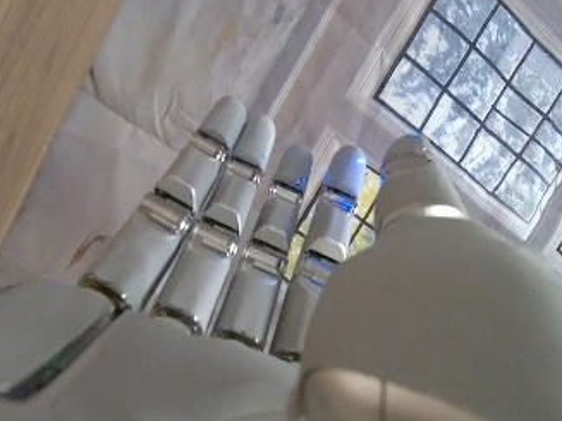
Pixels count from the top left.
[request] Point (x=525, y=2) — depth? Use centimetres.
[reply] 49.4
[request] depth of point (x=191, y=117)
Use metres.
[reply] 0.449
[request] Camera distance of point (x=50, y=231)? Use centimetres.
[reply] 43.0
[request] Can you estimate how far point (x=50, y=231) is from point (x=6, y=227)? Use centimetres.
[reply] 4.5
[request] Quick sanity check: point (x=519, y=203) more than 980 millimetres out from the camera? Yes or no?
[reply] no
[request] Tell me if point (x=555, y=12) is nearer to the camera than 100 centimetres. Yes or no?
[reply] yes
